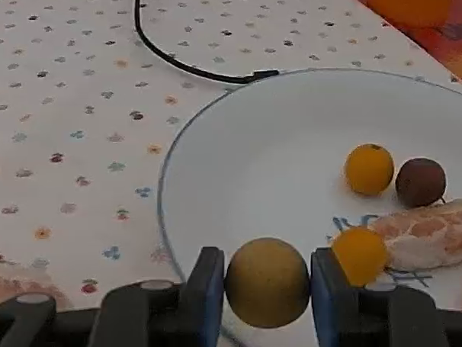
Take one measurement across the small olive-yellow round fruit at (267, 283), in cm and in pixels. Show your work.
Physical size: about 2.3 cm
Endpoints: (267, 238), (267, 329)
Size in the image = 329 - 238 = 91 px
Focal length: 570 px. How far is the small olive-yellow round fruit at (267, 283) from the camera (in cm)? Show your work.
Distance from the camera = focal length * physical size / size in the image = 570 * 2.3 / 91 = 14.4 cm
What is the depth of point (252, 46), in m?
0.408
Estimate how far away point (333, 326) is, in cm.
10.1
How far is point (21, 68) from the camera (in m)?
0.350
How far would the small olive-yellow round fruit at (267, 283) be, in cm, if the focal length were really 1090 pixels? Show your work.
Distance from the camera = focal length * physical size / size in the image = 1090 * 2.3 / 91 = 27.5 cm
